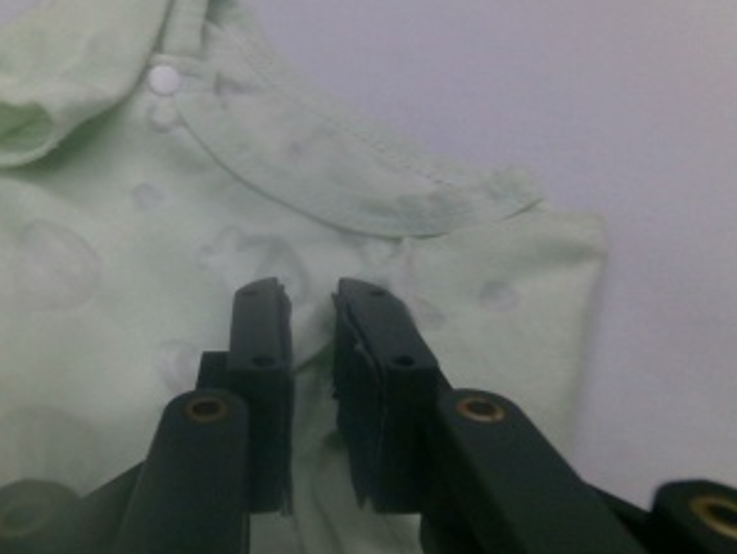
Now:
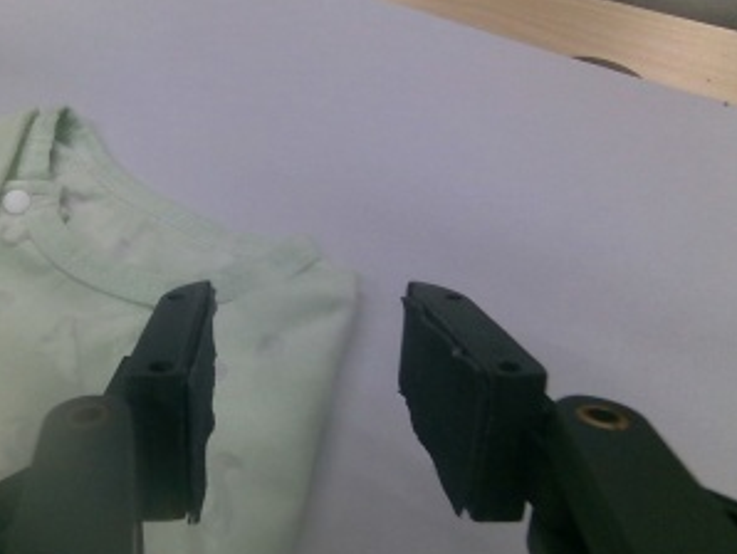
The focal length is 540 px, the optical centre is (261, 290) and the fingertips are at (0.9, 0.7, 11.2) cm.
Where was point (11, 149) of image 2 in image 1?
[158, 16]
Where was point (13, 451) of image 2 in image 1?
[174, 382]
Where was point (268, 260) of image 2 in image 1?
[483, 191]
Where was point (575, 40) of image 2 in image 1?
out of view
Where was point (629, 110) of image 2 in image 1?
out of view
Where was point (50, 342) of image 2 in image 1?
[213, 254]
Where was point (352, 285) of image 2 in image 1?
[601, 232]
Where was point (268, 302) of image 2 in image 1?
[490, 242]
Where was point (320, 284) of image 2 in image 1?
[559, 226]
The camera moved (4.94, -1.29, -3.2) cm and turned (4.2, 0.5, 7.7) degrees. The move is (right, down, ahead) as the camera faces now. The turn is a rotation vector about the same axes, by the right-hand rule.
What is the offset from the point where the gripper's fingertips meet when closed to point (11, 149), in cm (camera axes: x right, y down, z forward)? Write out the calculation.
Match in image 1: (158, 16)
Lens distortion: small
With the camera's turn undone = (158, 16) rotated by (-4.2, -0.5, -7.7) degrees = (124, 79)
Disparity in x = 124 - 11 = 113 px
Pixels from centre = 124 - 261 = -137 px
Depth = (focal length * move right - pixels from centre * move ahead) / disparity = (540 * 4.94 - (-137) * (-3.2)) / 113 = (2667.6 - 438.4) / 113 = 2229.2 / 113 = 19.7 cm
Right of the camera = (x - centre x) * depth / focal length = (11 - 261) * 19.7 / 540 = -9.1 cm
Down from the camera = (y - centre y) * depth / focal length = (149 - 290) * 19.7 / 540 = -5.1 cm
From the fingertips = (right, down, depth) - fingertips = (-9.1, -5.1, 19.7) - (0.9, 0.7, 11.2) = (-10.0, -5.8, 8.5) cm
Between the fingers? no
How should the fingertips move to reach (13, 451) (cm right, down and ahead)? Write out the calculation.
Match in image 1: (174, 382)
Lens distortion: small
With the camera's turn undone = (174, 382) rotated by (-4.2, -0.5, -7.7) degrees = (184, 435)
Disparity in x = 184 - 13 = 171 px
Pixels from centre = 184 - 261 = -77 px
Depth = (focal length * move right - pixels from centre * move ahead) / disparity = (540 * 4.94 - (-77) * (-3.2)) / 171 = (2667.6 - 246.4) / 171 = 2421.2 / 171 = 14.2 cm
Right of the camera = (x - centre x) * depth / focal length = (13 - 261) * 14.2 / 540 = -6.5 cm
Down from the camera = (y - centre y) * depth / focal length = (451 - 290) * 14.2 / 540 = 4.2 cm
From the fingertips = (right, down, depth) - fingertips = (-6.5, 4.2, 14.2) - (0.9, 0.7, 11.2) = (-7.4, 3.5, 3.0) cm
Between the fingers? no
